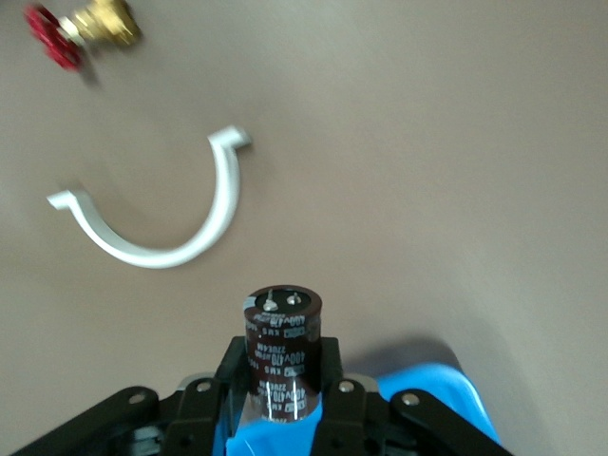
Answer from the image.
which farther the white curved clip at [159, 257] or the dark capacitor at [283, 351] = white curved clip
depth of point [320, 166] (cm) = 32.2
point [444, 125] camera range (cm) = 30.0
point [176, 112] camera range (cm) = 33.3
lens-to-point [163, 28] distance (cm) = 31.9
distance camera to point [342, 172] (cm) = 32.0
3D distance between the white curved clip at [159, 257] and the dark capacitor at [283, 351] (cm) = 24.1
